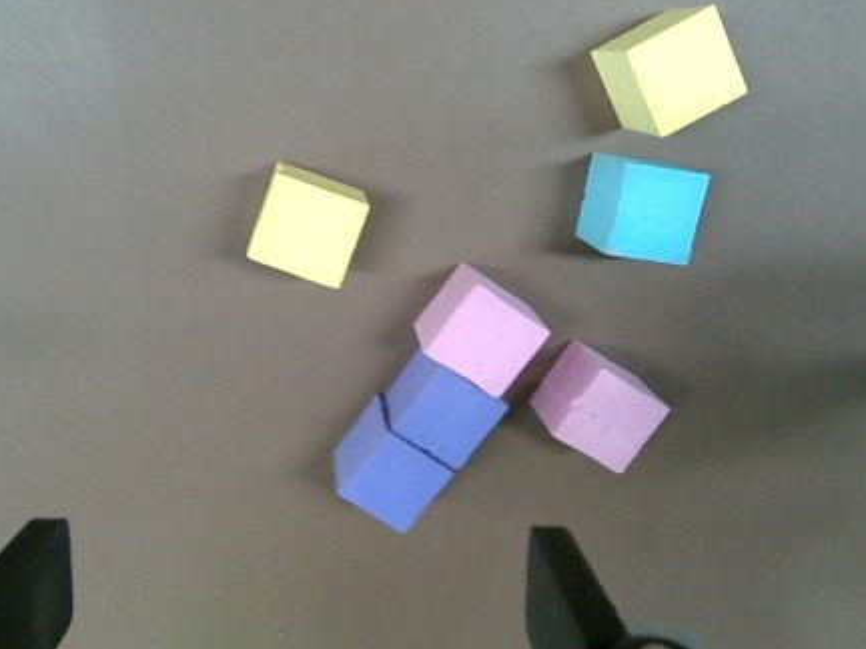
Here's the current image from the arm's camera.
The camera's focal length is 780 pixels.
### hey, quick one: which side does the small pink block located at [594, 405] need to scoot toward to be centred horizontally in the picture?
Left.

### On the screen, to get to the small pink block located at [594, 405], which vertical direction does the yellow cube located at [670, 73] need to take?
Down.

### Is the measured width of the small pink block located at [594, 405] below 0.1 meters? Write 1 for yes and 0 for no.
1

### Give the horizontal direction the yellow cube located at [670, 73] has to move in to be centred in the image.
Left.

